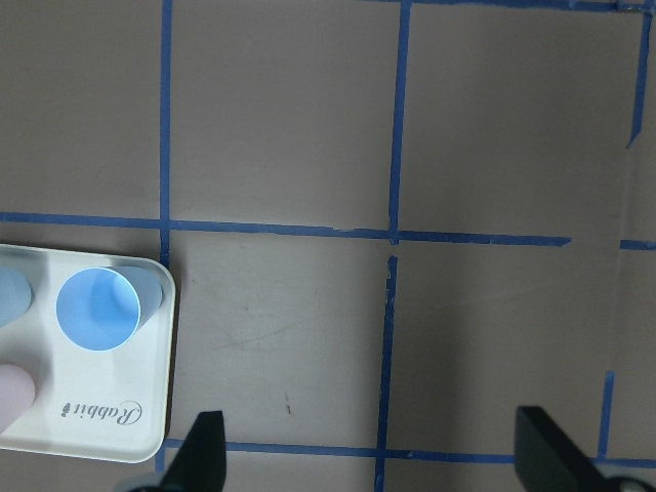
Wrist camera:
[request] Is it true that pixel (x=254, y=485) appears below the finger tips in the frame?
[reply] Yes.
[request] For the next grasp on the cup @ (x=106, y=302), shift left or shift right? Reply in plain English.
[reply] Pretty sure it's left.
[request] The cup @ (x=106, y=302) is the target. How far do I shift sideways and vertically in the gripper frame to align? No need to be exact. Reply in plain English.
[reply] It's 24 centimeters to the left and 4 centimeters down in the gripper's frame.
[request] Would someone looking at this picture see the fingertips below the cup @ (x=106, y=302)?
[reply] Yes.
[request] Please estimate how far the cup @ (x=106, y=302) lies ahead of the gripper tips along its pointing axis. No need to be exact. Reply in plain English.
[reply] About 32 centimeters along the axis.
